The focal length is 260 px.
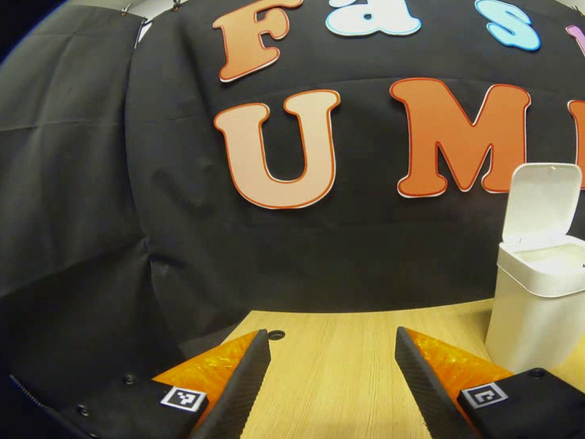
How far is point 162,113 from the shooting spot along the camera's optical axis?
57.6cm

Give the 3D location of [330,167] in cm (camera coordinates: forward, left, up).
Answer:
(53.3, -7.8, 12.6)

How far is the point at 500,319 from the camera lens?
0.319 meters

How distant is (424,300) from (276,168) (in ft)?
1.701

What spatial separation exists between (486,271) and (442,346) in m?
0.571

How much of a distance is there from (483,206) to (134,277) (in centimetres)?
87.0

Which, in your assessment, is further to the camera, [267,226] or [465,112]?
[267,226]

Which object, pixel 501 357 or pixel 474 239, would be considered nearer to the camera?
pixel 501 357

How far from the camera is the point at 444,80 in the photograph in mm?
409

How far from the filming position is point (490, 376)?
0.061 metres

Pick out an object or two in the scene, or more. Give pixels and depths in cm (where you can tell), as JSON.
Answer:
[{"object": "wooden table", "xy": [337, 400], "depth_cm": 33.9}, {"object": "white desktop bin", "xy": [543, 304]}]

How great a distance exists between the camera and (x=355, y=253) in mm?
570

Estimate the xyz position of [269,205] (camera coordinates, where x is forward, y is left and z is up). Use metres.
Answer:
(0.594, 0.055, 0.037)

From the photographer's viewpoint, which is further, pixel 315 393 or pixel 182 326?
pixel 182 326

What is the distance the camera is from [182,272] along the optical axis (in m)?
0.651

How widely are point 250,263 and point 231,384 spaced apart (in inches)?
22.74

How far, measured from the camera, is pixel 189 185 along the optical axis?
2.069 feet

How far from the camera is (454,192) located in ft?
1.554
